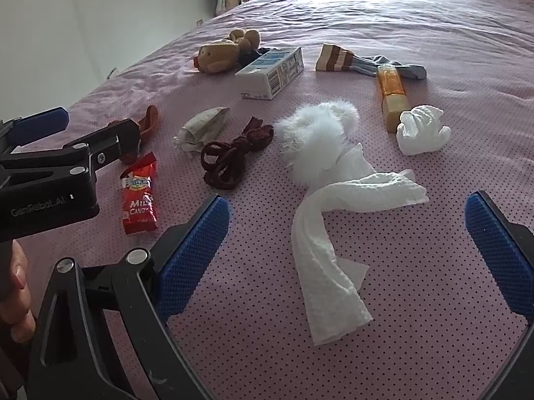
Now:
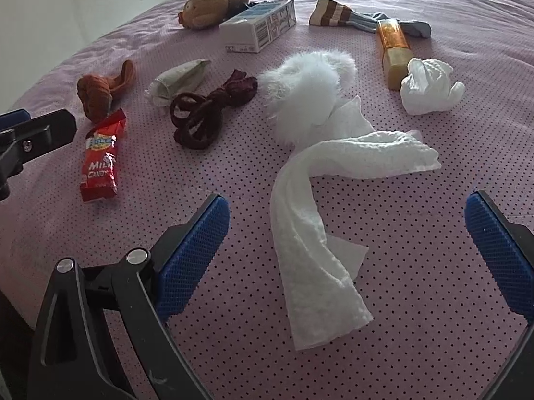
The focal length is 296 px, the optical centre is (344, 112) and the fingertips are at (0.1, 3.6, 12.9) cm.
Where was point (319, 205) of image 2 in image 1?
[330, 234]
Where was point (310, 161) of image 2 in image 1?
[322, 199]
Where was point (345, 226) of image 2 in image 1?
[351, 250]
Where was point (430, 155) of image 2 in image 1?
[419, 192]
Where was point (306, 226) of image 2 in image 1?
[320, 250]
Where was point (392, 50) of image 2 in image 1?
[390, 96]
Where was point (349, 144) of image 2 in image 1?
[352, 186]
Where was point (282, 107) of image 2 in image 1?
[297, 156]
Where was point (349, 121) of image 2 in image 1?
[353, 164]
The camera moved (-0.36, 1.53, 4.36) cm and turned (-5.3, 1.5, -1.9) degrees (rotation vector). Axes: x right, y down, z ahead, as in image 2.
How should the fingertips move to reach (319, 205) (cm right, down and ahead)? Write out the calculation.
In image 1: (330, 234)
Lens distortion: small
With the camera's turn undone = (330, 234) rotated by (5.3, -1.5, 1.9) degrees = (319, 203)
Disparity in y = 203 - 205 = -2 px, too small to triangulate
Estimated depth ≈ 17.0 cm
Right of the camera ≈ -1.5 cm
Down from the camera ≈ 5.5 cm
From the fingertips = (right, down, depth) - fingertips = (-1.5, 5.5, 17.0) - (0.1, 3.6, 12.9) = (-1.6, 1.9, 4.1) cm
Between the fingers? no
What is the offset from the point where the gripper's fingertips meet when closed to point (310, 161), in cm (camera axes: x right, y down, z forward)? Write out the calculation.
In image 1: (322, 199)
Lens distortion: small
With the camera's turn undone = (322, 199) rotated by (5.3, -1.5, 1.9) degrees = (312, 169)
Disparity in y = 169 - 161 = 8 px, too small to triangulate
Estimated depth ≈ 16.6 cm
Right of the camera = (x - centre x) · depth / focal length = (310 - 344) · 16.6 / 296 = -1.9 cm
Down from the camera = (y - centre y) · depth / focal length = (161 - 112) · 16.6 / 296 = 2.7 cm
From the fingertips = (right, down, depth) - fingertips = (-1.9, 2.7, 16.6) - (0.1, 3.6, 12.9) = (-2.0, -0.9, 3.7) cm
Between the fingers? no
